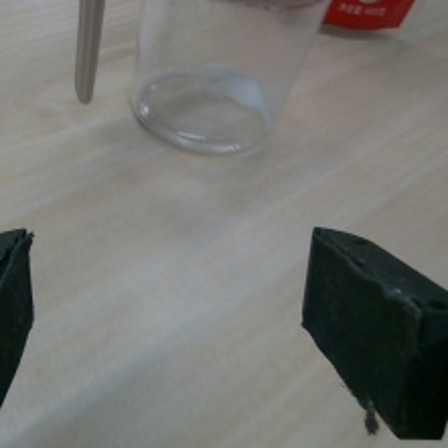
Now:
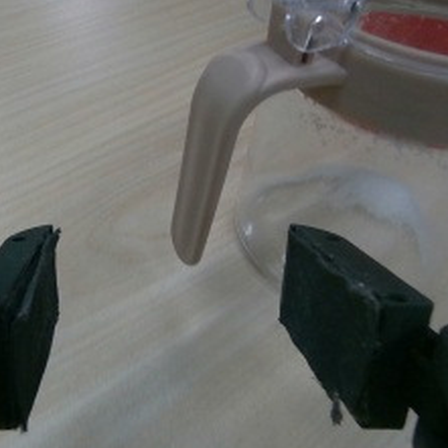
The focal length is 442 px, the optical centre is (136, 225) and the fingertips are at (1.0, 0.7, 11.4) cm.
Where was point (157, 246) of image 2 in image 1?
[68, 108]
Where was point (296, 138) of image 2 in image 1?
[179, 33]
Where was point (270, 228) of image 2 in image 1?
[161, 104]
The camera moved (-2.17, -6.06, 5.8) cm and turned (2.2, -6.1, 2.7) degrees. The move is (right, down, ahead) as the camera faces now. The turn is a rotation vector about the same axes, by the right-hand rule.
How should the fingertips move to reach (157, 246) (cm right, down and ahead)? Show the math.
Match in image 1: (68, 108)
Lens distortion: small
Corrected for the turn = (68, 108) rotated by (-2.2, 6.1, -2.7) degrees = (111, 129)
Shift in y = 129 - 246 = -117 px
Pixels from centre = 129 - 225 = -96 px
Depth = (focal length * move down - pixels from centre * move ahead) / shift = (442 * (-6.06) - (-96) * 5.8) / (-117) = (-2678.52 - (-556.8)) / (-117) = -2121.72 / (-117) = 18.1 cm
Right of the camera = (x - centre x) * depth / focal length = (157 - 136) * 18.1 / 442 = 0.9 cm
Down from the camera = (y - centre y) * depth / focal length = (246 - 225) * 18.1 / 442 = 0.9 cm
From the fingertips = (right, down, depth) - fingertips = (0.9, 0.9, 18.1) - (1.0, 0.7, 11.4) = (-0.1, 0.2, 6.7) cm
Would the fingertips close on that exact spot? no
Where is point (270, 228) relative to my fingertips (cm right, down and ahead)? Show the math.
Match in image 1: (161, 104)
Lens distortion: small
Corrected for the turn = (161, 104) rotated by (-2.2, 6.1, -2.7) degrees = (203, 119)
Shift in y = 119 - 228 = -109 px
Pixels from centre = 119 - 225 = -106 px
Depth = (focal length * move down - pixels from centre * move ahead) / shift = (442 * (-6.06) - (-106) * 5.8) / (-109) = (-2678.52 - (-614.8)) / (-109) = -2063.72 / (-109) = 18.9 cm
Right of the camera = (x - centre x) * depth / focal length = (270 - 136) * 18.9 / 442 = 5.7 cm
Down from the camera = (y - centre y) * depth / focal length = (228 - 225) * 18.9 / 442 = 0.1 cm
From the fingertips = (right, down, depth) - fingertips = (5.7, 0.1, 18.9) - (1.0, 0.7, 11.4) = (4.7, -0.6, 7.5) cm
Would the fingertips close on that exact spot? no
